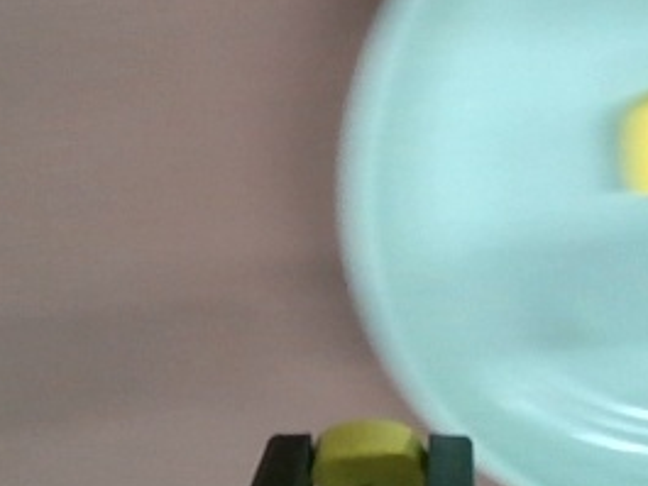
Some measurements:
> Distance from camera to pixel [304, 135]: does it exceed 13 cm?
Yes.
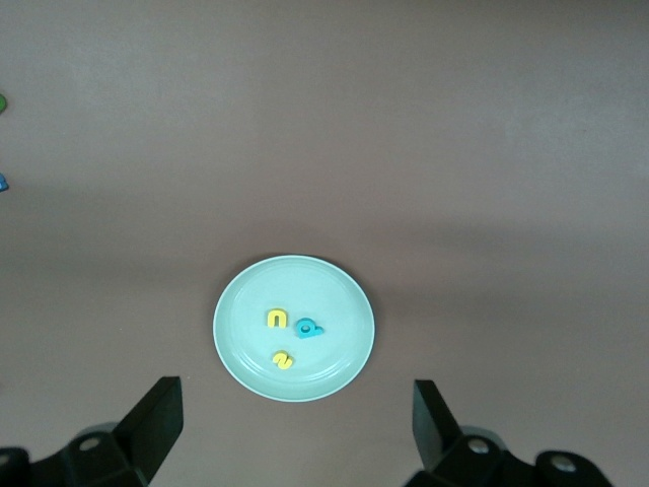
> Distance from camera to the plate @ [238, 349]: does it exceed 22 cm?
Yes.
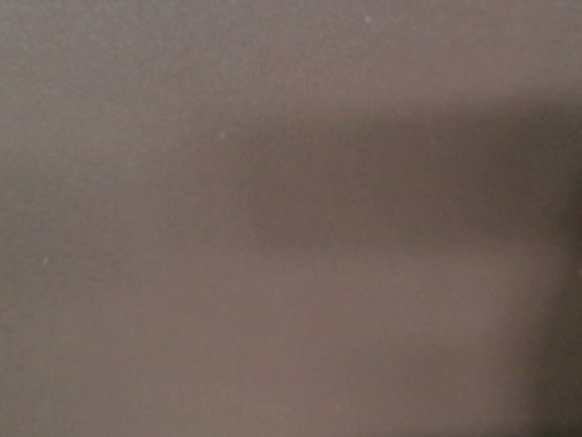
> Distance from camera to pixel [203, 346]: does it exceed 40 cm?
No.
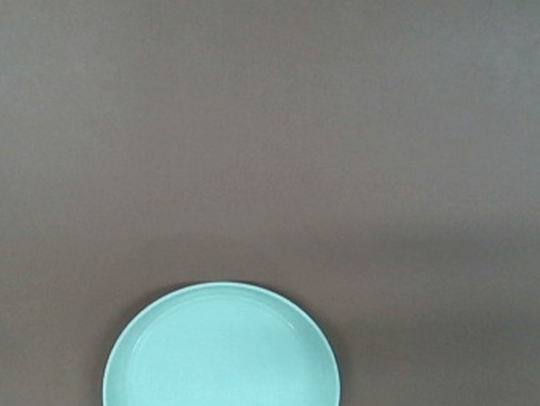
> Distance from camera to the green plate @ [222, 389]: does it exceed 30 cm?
Yes.
